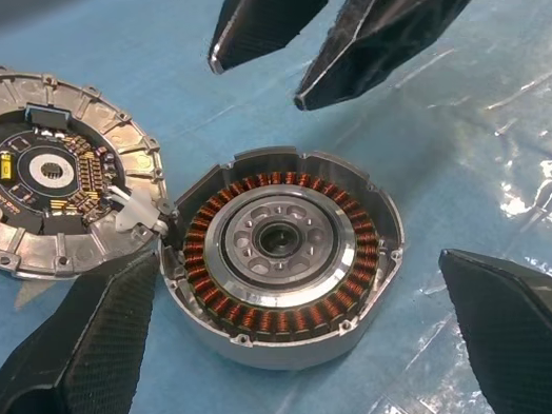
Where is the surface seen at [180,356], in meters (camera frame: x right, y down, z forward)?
(-0.040, 0.063, 0.170)

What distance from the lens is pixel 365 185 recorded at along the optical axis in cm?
17.9

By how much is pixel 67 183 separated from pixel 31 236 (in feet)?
0.08

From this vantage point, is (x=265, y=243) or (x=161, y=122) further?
(x=161, y=122)

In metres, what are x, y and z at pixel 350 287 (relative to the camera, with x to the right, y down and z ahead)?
(0.027, 0.029, 0.150)

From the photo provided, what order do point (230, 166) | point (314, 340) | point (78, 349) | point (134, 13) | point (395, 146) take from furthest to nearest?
point (134, 13) > point (395, 146) > point (230, 166) > point (314, 340) > point (78, 349)

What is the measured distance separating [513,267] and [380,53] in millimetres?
66

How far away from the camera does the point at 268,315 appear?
0.15 metres

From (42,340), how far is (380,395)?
13.1 cm

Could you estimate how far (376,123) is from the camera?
0.853 feet

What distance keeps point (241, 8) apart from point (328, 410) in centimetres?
14.0

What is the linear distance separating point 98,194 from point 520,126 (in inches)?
9.24

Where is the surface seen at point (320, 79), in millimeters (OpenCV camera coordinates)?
(11, -33, 109)

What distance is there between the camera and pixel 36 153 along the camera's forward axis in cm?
16.3

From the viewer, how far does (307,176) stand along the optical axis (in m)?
0.19

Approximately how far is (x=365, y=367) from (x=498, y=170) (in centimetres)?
13.5

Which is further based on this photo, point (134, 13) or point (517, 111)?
point (134, 13)

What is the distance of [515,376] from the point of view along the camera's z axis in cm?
7.5

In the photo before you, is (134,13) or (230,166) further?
(134,13)

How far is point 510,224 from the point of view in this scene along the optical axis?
20.5cm

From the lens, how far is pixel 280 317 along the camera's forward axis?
0.14 metres

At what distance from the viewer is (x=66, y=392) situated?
0.186ft

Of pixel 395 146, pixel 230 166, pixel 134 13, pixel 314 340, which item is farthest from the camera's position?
pixel 134 13
